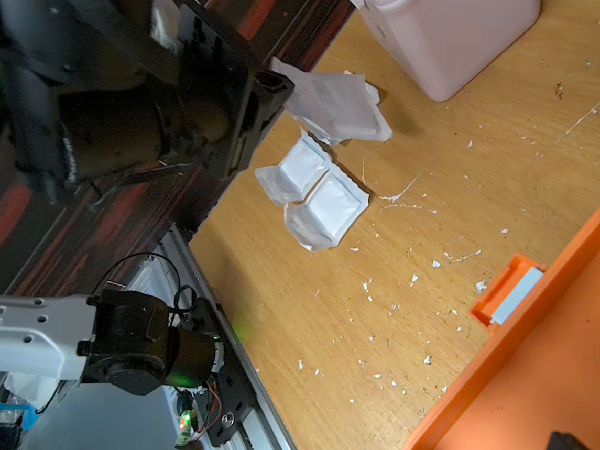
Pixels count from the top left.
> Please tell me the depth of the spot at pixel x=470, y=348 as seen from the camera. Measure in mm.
271 mm.
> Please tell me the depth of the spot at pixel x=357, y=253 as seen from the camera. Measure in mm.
400 mm.
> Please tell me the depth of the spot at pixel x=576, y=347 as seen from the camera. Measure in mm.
144 mm.
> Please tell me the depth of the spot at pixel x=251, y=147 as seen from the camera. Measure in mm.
296 mm.
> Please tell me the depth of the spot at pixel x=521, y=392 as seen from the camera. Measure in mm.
153 mm.
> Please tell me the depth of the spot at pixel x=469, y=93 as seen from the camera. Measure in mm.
385 mm.
